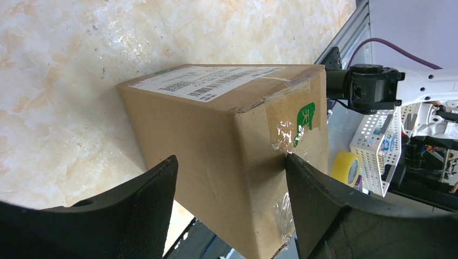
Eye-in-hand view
<question>How far does the box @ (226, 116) sit to either side of the jaws?</question>
<answer>Left by 0.003 meters</answer>
<question>If the gripper moves 0.11 meters in the direction it points, is it still short of the white barcode label, or not?
(a) No
(b) Yes</question>
<answer>a</answer>
<question>To get my fingers lined up with the white barcode label, which way and how far do I move sideways?
(a) left by 0.026 meters
(b) right by 0.026 meters</question>
<answer>a</answer>
